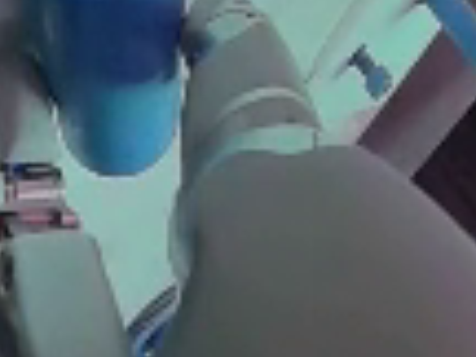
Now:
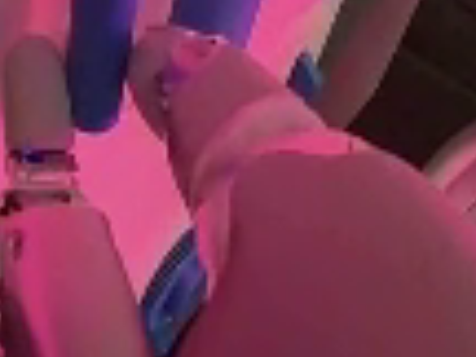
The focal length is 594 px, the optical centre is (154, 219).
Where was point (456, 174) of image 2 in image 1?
hidden
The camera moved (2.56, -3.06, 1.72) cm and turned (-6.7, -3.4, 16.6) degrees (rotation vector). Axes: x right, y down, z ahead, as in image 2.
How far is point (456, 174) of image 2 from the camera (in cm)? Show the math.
Match in image 1: hidden, so can't triangulate
Depth ~ 35.8 cm
